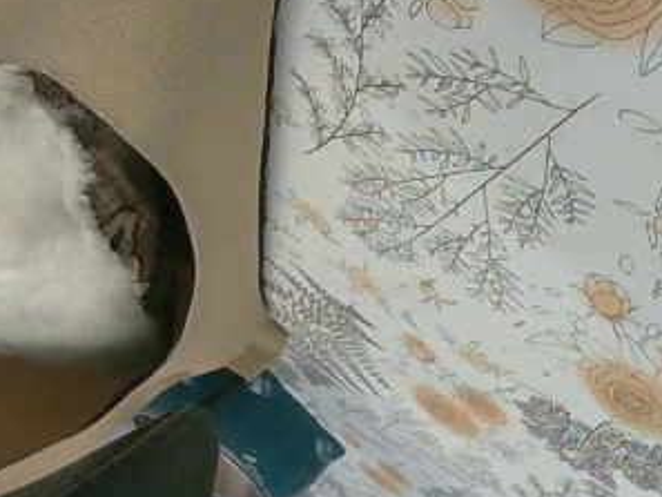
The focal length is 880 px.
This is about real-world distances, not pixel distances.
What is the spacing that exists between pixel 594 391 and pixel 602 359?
0.085 ft

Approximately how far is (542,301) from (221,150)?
11.1cm

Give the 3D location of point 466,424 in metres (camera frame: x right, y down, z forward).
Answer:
(0.066, 0.085, 0.412)

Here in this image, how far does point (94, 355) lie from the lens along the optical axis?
1.401ft

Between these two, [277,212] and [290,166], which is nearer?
[290,166]

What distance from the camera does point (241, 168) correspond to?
29.2 cm

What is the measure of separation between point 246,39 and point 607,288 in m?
0.122

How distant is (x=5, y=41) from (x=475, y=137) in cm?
11.6

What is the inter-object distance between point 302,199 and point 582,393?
5.15 inches

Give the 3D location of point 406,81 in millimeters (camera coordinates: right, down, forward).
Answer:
(21, -45, 242)

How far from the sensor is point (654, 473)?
31.8 centimetres

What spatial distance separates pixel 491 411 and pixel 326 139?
0.505 feet

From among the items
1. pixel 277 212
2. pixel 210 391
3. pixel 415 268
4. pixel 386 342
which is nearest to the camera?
pixel 415 268

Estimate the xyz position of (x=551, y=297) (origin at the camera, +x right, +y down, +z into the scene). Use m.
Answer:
(0.071, 0.016, 0.274)

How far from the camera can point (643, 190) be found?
0.208 m

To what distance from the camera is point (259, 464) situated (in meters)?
0.592

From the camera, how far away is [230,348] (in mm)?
459

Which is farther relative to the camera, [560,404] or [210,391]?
[210,391]

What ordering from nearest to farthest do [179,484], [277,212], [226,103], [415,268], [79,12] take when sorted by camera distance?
[179,484], [79,12], [226,103], [415,268], [277,212]

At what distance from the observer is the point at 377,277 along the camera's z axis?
0.353 metres

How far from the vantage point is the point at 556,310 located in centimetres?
27.8

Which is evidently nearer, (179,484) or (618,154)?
(179,484)

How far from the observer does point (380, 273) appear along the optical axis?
0.351 meters
